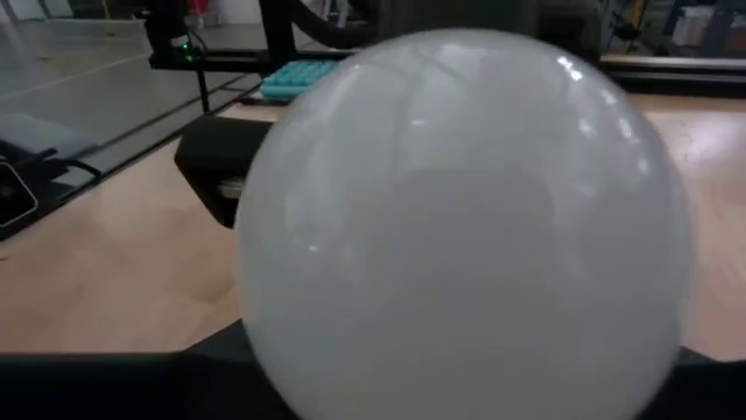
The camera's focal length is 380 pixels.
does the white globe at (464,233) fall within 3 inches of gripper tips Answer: yep
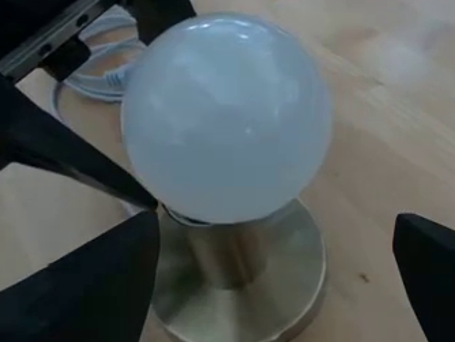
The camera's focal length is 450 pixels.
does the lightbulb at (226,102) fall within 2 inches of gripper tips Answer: yep
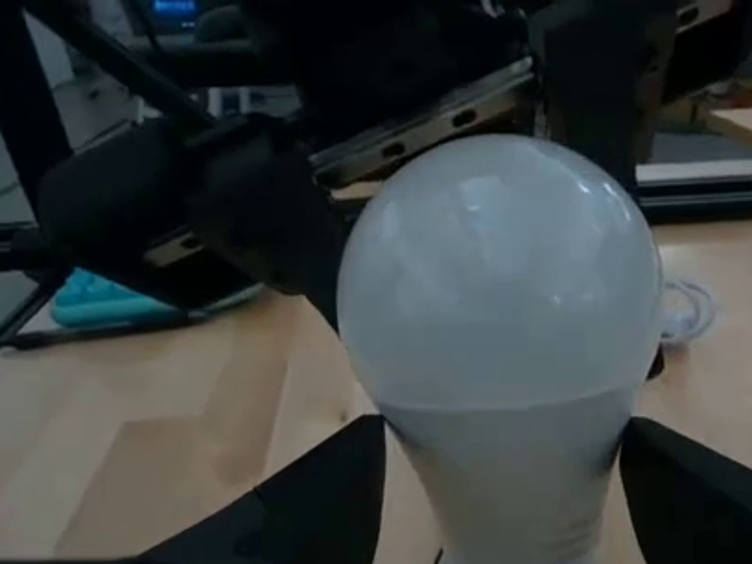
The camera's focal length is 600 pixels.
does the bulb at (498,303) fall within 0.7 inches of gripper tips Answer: nope
